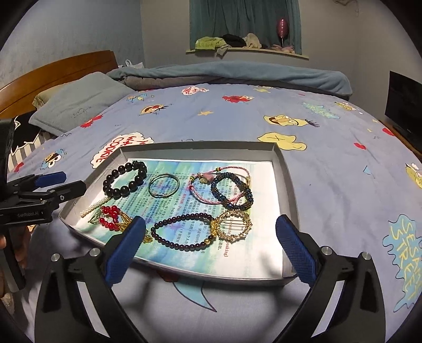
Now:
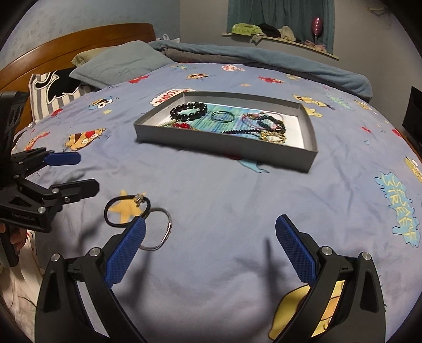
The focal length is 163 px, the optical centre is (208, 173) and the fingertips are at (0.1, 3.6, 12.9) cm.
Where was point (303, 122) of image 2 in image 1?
[279, 174]
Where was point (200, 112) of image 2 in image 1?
[136, 180]
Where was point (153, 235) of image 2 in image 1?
out of view
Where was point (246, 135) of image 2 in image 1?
[191, 225]
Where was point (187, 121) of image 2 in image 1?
[119, 200]
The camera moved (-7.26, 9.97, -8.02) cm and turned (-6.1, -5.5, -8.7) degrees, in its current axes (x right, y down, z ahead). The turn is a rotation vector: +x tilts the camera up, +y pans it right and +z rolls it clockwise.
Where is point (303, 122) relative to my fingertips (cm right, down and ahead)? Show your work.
In image 1: (279, 174)
Lens distortion: too large to triangulate
Depth ~ 26.8 cm
Right of the camera ~ 18.5 cm
Down from the camera ~ -9.9 cm
Offset = (right, down, depth) - fingertips = (18.5, -9.9, 26.8) - (0.1, 3.6, 12.9) = (18.4, -13.5, 13.9) cm
Between the fingers? no
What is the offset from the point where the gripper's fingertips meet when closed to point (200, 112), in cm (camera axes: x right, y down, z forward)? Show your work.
In image 1: (136, 180)
Lens distortion: too large to triangulate
Depth ~ 32.1 cm
Right of the camera ~ -1.7 cm
Down from the camera ~ -12.7 cm
Offset = (right, down, depth) - fingertips = (-1.7, -12.7, 32.1) - (0.1, 3.6, 12.9) = (-1.8, -16.3, 19.2) cm
Between the fingers? no
